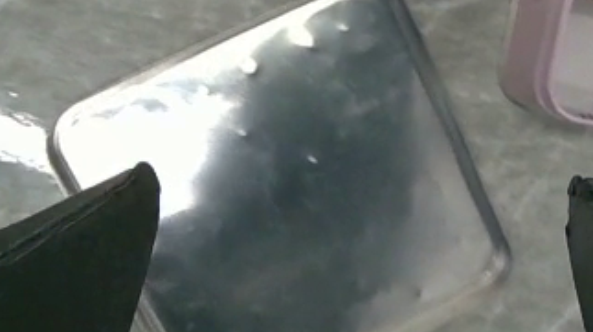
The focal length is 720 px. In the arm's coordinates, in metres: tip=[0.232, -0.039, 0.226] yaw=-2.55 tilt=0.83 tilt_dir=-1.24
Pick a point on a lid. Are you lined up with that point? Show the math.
Lid: at (327, 228)
Going straight down, the gripper lands at: (261, 102)
Gap right in the image ~ 0.034 m
Gap up in the image ~ -0.065 m
Image right, in the arm's axes = (cos(yaw), sin(yaw)) = (cos(-2.55), sin(-2.55)) = (-0.830, -0.558)
Image up, in the arm's axes = (-sin(yaw), cos(yaw)) = (0.558, -0.830)
Move = gap right * image right + gap up * image up = 0.034 * (-0.830, -0.558) + (-0.065) * (0.558, -0.830) = (-0.064, 0.035) m
New position = tip + move = (0.232, -0.039) + (-0.064, 0.035) = (0.168, -0.004) m
Length of the move = sqrt((-0.064)**2 + 0.035**2) = 0.073 m
Lined up (within 0.02 m)? 0.073 >= 0.02, so no
